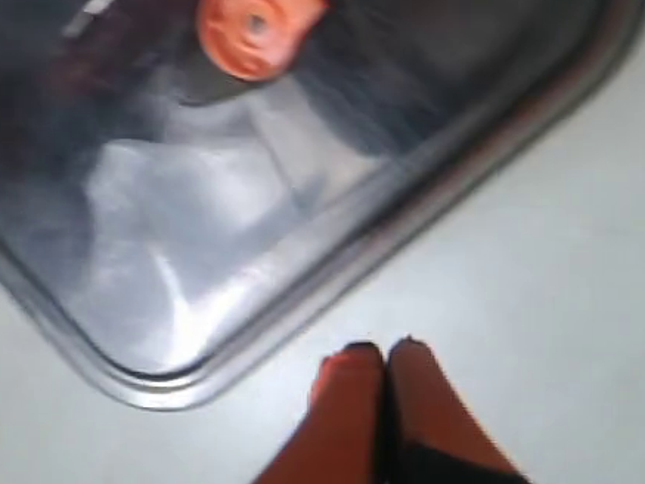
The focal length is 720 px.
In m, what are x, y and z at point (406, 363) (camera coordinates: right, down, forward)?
(0.012, 0.018, 0.106)

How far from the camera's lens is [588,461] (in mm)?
278

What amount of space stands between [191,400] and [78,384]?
0.499 feet

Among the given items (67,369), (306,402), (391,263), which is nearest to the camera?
(391,263)

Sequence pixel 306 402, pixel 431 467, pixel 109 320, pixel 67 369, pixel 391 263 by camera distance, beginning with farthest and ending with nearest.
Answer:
pixel 67 369 > pixel 306 402 > pixel 391 263 > pixel 109 320 > pixel 431 467

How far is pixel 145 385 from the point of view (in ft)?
0.846

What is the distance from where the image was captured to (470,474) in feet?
0.256

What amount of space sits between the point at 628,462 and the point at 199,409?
190mm

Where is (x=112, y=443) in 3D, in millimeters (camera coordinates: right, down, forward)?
(-104, 101, 383)

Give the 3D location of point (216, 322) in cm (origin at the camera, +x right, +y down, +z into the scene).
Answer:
(-3.5, 2.6, 24.6)

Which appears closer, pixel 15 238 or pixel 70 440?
pixel 15 238

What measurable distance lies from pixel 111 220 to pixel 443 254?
0.121m

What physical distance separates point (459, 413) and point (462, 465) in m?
0.012

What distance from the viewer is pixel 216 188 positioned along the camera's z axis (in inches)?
9.30

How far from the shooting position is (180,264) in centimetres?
24.8

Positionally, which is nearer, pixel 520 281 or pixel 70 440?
pixel 520 281

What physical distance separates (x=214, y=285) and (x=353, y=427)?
0.159m

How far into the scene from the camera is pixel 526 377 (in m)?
0.278

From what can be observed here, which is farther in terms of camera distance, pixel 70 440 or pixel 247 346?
pixel 70 440

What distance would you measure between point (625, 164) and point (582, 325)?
0.062 m

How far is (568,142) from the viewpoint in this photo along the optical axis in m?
0.244

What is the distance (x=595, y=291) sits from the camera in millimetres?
257

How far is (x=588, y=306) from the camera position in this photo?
260mm
